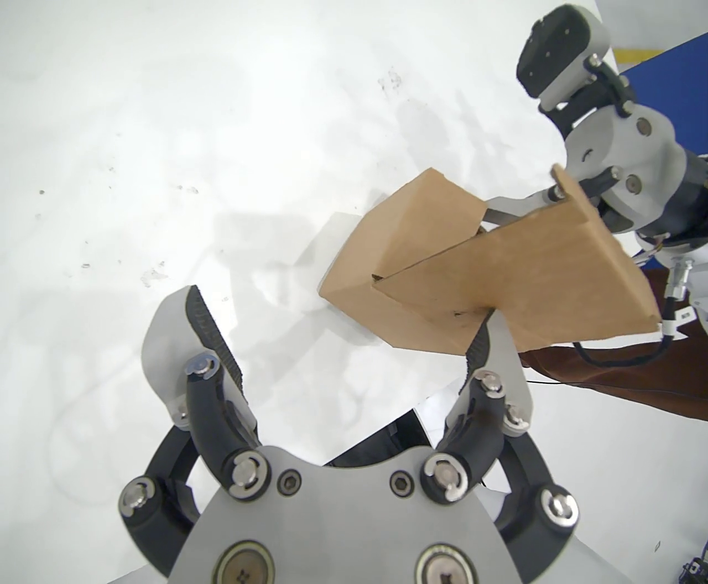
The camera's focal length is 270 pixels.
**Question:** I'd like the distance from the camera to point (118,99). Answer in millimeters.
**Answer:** 159 mm

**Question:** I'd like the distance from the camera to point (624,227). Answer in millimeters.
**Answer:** 150 mm

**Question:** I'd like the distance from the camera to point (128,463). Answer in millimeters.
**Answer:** 176 mm

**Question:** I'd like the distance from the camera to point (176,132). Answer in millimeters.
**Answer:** 173 mm

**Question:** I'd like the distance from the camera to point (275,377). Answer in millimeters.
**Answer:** 207 mm

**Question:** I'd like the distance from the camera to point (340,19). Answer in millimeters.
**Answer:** 204 mm

